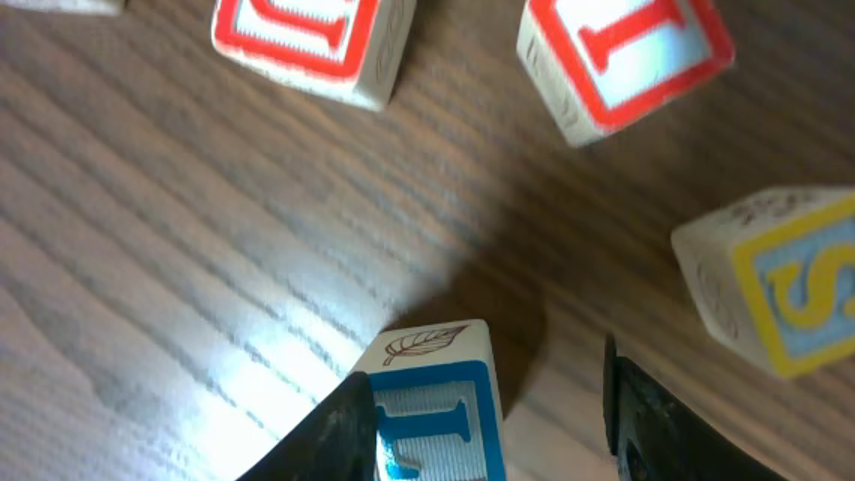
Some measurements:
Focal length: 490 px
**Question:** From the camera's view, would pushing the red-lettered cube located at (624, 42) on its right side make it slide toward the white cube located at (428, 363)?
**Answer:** Yes

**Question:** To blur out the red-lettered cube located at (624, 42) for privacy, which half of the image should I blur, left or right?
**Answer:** Right

